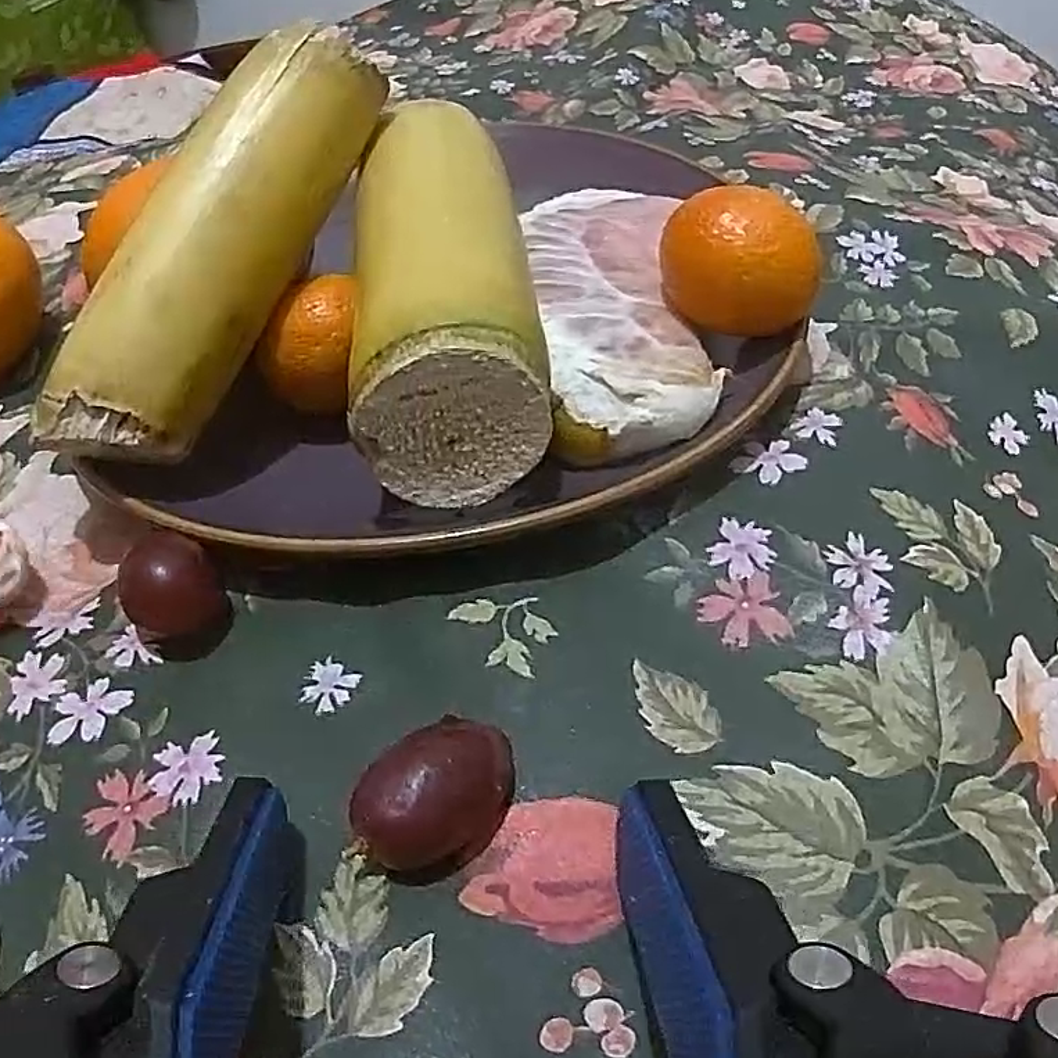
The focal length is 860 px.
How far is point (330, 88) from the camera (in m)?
0.163
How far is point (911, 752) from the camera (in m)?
0.124
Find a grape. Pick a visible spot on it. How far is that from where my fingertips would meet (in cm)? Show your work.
Where the fingertips would meet: at (452, 833), depth ≈ 12.9 cm
Grape: at (431, 793), depth ≈ 11.8 cm
Ahead = object depth − fingertip depth = 11.8 − 12.9 = -1.1 cm
Right of the fingertips ≈ -0.3 cm
Down from the fingertips ≈ -0.9 cm
Straight-line distance = √(ahead² + right² + down²) = √((-1.1)² + (-0.3)² + (-0.9)²) = 1.5 cm
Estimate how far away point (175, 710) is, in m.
0.144
